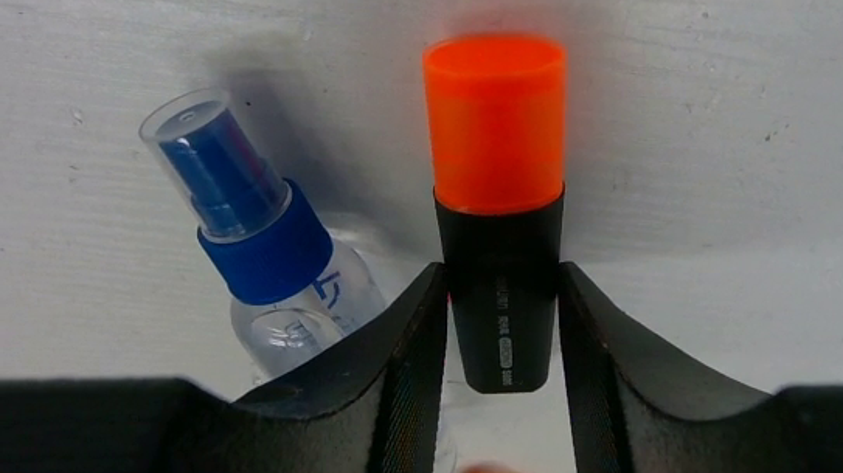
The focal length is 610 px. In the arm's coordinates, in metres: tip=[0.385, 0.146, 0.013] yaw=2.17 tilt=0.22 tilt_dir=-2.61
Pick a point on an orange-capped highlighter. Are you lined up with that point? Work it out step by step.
Orange-capped highlighter: at (494, 191)
Going straight down, the gripper lands at: (503, 256)
Offset right in the image ≈ -0.002 m
Offset up in the image ≈ 0.031 m
Image right, in the arm's axes = (cos(yaw), sin(yaw)) = (cos(2.17), sin(2.17)) = (-0.564, 0.826)
Image up, in the arm's axes = (-sin(yaw), cos(yaw)) = (-0.826, -0.564)
Move = offset right × image right + offset up × image up = -0.002 × (-0.564, 0.826) + 0.031 × (-0.826, -0.564) = (-0.024, -0.019) m
Target = tip + move = (0.385, 0.146) + (-0.024, -0.019) = (0.361, 0.127) m
Distance to move = √((-0.024)² + (-0.019)²) = 0.031 m
Lined up (within 0.02 m)? 0.031 ≥ 0.02, so no
